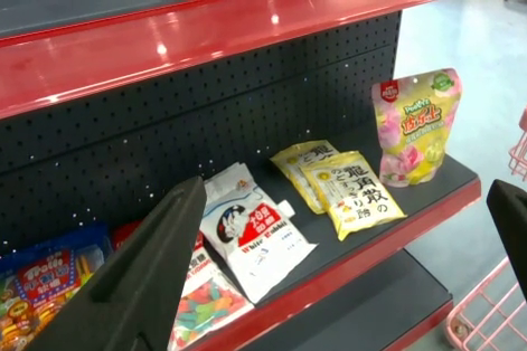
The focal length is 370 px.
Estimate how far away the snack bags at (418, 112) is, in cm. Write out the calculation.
Physical size ≈ 20.4 cm
Opposite edges: (415, 74), (425, 182)
Apparent size = √((425 − 415)² + (182 − 74)²) = 108 px
Depth = focal length × physical size ÷ apparent size = 370 × 20.4 ÷ 108 = 69.9 cm
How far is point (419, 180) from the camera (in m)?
0.718
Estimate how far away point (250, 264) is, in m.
0.568
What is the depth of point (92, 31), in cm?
23.0
